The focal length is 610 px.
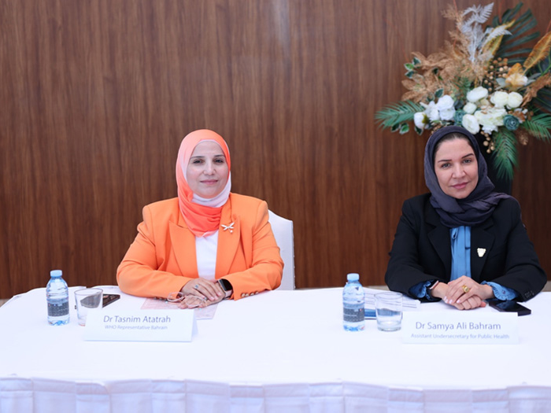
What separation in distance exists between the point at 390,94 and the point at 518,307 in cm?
257

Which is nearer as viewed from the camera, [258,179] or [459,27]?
[459,27]

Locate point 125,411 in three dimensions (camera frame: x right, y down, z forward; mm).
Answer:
(-344, 472, 1420)

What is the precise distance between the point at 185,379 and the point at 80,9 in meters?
3.43

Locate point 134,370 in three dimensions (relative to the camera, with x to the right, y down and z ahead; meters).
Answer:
(-0.33, 0.39, 1.47)

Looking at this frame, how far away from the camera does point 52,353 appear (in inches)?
63.6

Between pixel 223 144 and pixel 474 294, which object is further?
pixel 223 144

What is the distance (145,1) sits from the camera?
4.16 metres

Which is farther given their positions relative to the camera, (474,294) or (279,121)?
(279,121)

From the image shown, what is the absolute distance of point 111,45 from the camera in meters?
4.19

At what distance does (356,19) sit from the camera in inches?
163

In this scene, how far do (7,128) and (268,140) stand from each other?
1781mm

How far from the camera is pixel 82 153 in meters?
4.29

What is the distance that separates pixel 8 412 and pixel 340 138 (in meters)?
3.15

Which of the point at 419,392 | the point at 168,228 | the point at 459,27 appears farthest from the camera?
the point at 459,27

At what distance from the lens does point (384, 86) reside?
4189 mm

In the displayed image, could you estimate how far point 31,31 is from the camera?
4184 mm

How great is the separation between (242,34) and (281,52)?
0.29 meters

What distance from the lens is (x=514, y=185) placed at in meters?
4.24

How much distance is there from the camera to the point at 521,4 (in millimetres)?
3509

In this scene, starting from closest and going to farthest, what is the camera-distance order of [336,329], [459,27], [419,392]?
1. [419,392]
2. [336,329]
3. [459,27]

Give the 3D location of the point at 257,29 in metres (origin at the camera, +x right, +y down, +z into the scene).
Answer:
(-0.12, -1.21, 4.17)

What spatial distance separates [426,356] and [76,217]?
338cm
